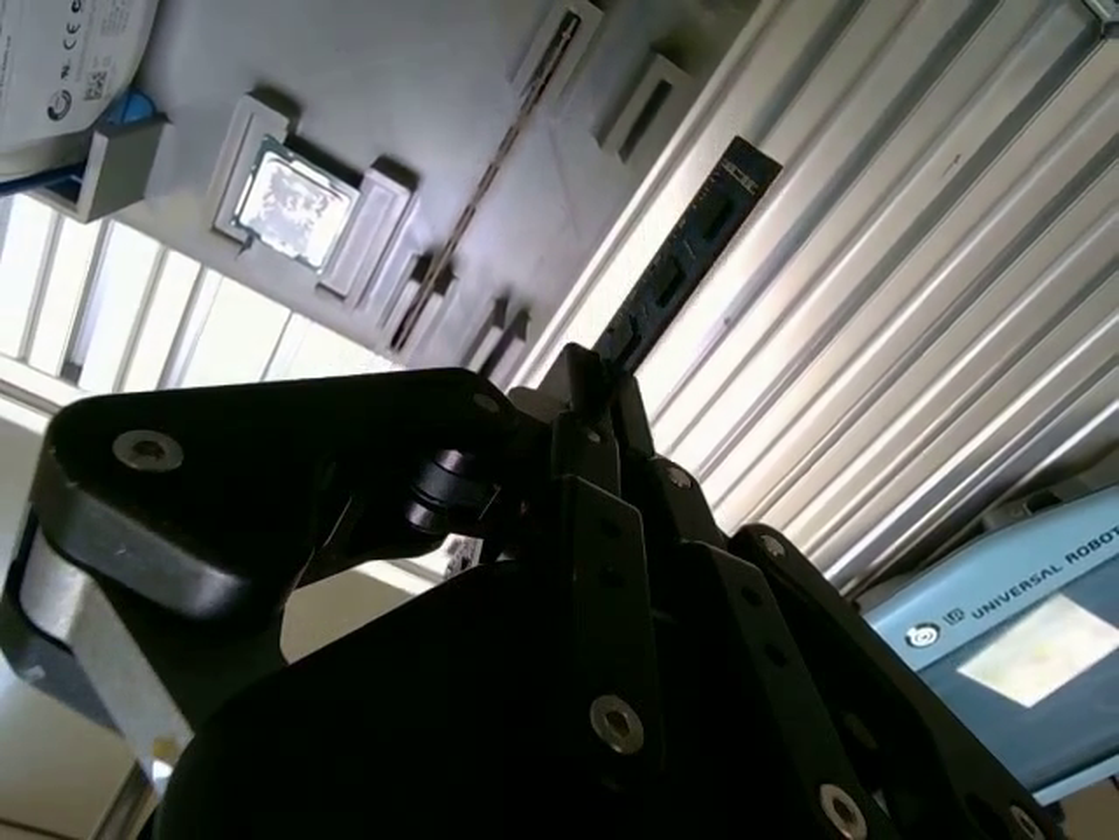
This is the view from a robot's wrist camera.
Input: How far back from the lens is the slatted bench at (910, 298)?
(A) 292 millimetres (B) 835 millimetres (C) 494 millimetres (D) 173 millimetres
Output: (A) 292 millimetres
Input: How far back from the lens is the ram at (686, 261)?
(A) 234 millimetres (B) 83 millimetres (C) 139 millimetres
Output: (C) 139 millimetres
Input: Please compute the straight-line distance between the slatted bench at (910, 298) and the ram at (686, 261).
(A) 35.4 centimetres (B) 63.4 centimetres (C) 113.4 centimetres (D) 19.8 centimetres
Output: (D) 19.8 centimetres
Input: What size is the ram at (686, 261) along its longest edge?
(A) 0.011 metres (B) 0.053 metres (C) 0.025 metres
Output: (B) 0.053 metres
